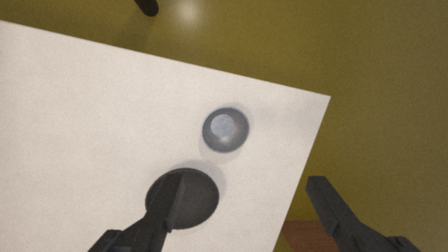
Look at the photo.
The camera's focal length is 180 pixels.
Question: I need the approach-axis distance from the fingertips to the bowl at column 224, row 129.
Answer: 22.4 centimeters.

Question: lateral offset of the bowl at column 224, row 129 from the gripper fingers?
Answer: Left by 1.8 centimeters.

